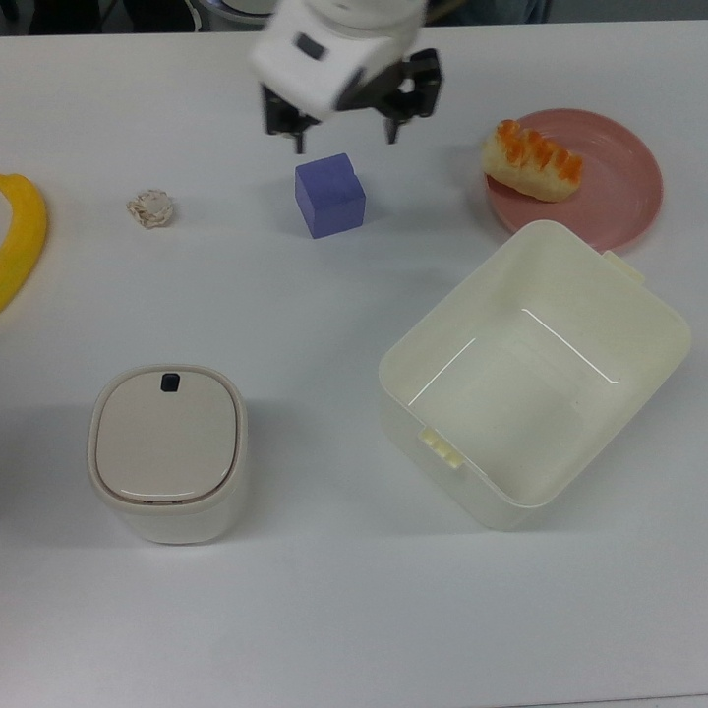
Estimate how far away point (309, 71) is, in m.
0.563
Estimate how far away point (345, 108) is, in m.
0.706
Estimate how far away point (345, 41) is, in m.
0.560
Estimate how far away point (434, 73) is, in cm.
68.0
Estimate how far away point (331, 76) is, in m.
0.562
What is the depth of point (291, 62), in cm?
56.5
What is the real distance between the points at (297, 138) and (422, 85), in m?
0.117
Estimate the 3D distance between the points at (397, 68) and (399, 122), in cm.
10.8
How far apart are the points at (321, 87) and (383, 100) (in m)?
0.136
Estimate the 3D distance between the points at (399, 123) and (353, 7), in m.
0.206
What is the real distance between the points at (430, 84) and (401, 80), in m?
0.025
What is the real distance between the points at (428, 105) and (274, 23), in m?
0.190
